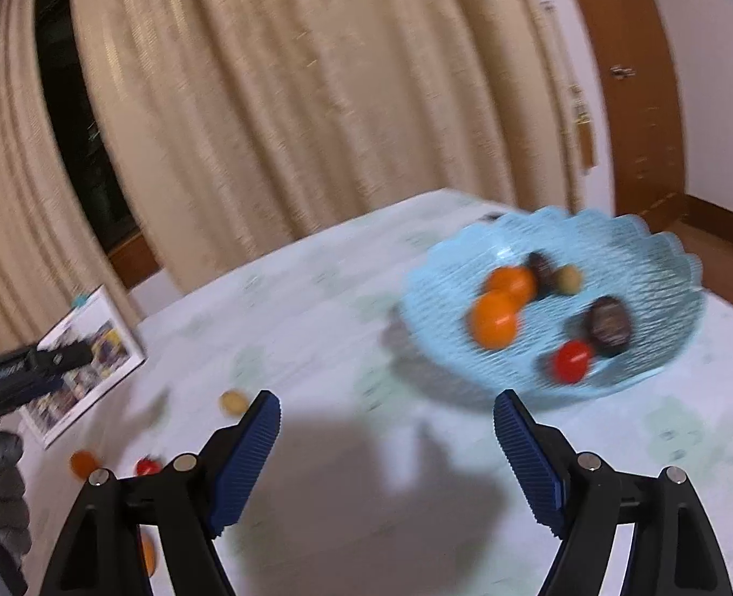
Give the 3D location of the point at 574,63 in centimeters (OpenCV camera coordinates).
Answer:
(75.0, -88.3, 81.4)

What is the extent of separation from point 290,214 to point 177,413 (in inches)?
22.19

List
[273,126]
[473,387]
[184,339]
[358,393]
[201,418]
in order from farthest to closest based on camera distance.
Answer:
[273,126] > [184,339] > [201,418] > [358,393] > [473,387]

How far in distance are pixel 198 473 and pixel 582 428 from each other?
18.6cm

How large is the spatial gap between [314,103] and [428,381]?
0.668m

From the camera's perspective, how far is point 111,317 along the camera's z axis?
411mm

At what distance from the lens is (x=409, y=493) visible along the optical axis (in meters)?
0.160

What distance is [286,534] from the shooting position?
157 mm

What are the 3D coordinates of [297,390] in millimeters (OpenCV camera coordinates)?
(-59, 77, 268)

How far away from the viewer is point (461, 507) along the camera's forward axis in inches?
5.59

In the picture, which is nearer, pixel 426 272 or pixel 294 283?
pixel 426 272

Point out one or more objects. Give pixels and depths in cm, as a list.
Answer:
- red tomato (570, 361): 16.4 cm
- light blue basket (652, 257): 18.3 cm

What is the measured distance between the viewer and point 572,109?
0.712 m

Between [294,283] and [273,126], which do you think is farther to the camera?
[273,126]

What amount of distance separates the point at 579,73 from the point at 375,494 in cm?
141.7

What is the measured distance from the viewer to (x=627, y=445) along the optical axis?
125 mm

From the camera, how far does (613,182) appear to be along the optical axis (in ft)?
3.575

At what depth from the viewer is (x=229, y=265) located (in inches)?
29.71
